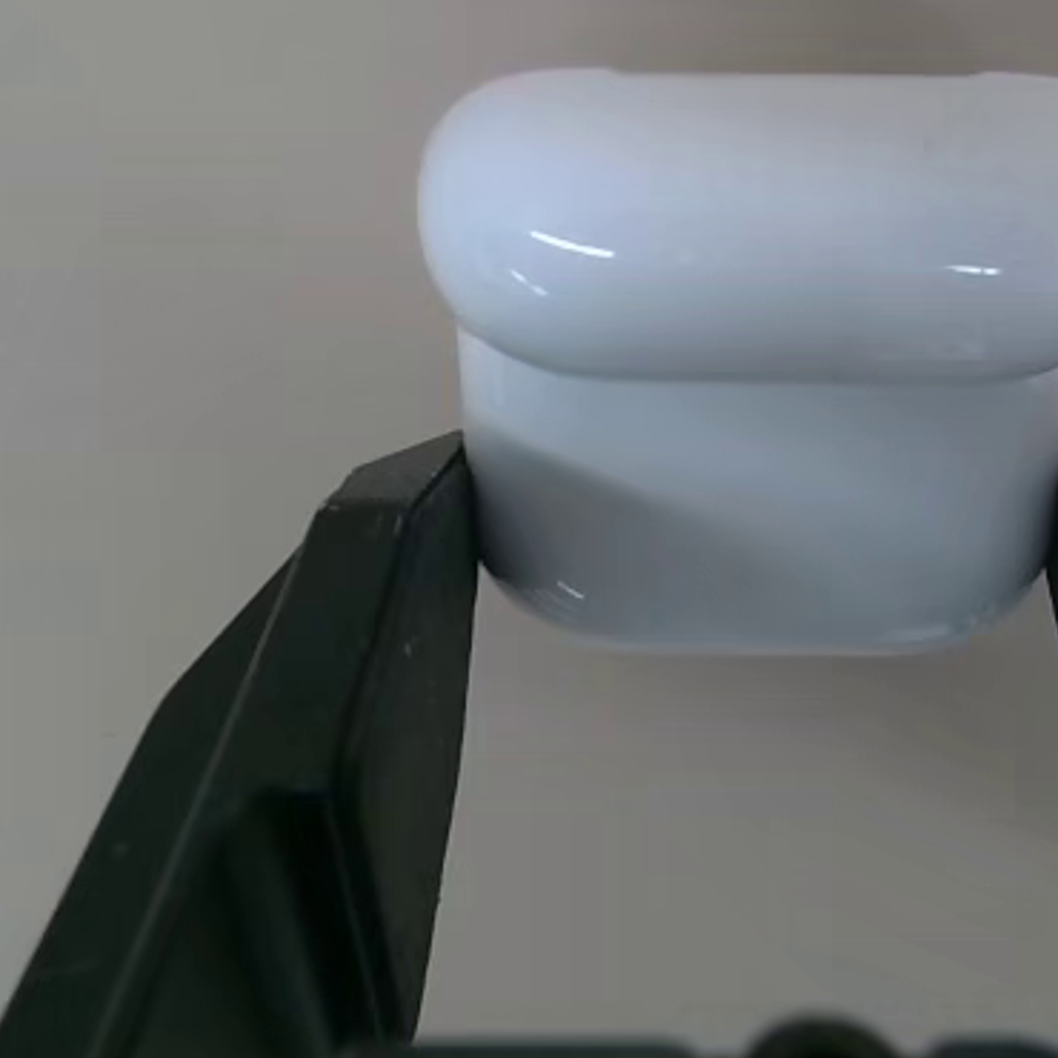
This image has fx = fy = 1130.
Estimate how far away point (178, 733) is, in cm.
6.4
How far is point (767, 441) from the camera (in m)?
0.084
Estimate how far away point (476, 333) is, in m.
0.081
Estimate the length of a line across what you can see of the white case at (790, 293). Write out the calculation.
Physical size ~ 4.5 cm
Opposite edges: (788, 650), (792, 75)
Size in pixels = sqrt((792 - 788)**2 + (650 - 75)**2) = 575 px
